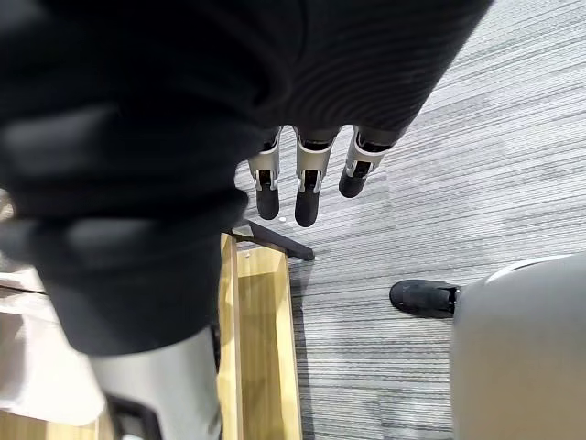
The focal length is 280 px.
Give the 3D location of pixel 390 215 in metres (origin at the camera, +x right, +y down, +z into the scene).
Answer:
(0.211, -0.034, 0.549)

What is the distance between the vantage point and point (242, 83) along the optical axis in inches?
1.77

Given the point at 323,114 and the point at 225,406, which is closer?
the point at 323,114

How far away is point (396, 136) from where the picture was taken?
9.8 centimetres

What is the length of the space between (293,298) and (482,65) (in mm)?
610

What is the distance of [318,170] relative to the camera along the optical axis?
0.444 ft

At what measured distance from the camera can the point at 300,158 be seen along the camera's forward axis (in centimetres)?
12.6

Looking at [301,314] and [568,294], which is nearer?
[568,294]

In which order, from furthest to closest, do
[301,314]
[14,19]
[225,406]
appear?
[301,314] > [225,406] > [14,19]

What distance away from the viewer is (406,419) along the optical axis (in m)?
0.471

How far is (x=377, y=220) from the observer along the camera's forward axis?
0.558 m

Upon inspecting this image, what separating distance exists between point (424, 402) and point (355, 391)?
116 millimetres

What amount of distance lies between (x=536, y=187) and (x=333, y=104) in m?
0.576

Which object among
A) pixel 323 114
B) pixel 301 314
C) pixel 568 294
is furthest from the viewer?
pixel 301 314

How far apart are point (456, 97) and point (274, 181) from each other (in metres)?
0.587

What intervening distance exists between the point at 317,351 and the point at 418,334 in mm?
197

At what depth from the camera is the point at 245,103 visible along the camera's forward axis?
0.048 metres

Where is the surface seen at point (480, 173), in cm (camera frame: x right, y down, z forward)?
(35.6, -10.8, 49.9)

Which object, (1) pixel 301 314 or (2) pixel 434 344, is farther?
(1) pixel 301 314

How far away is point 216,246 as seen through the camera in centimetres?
5.4

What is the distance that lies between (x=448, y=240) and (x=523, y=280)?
1.334ft

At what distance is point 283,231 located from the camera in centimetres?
65.3

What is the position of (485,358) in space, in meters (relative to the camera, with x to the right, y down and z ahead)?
(0.097, 0.060, 0.132)
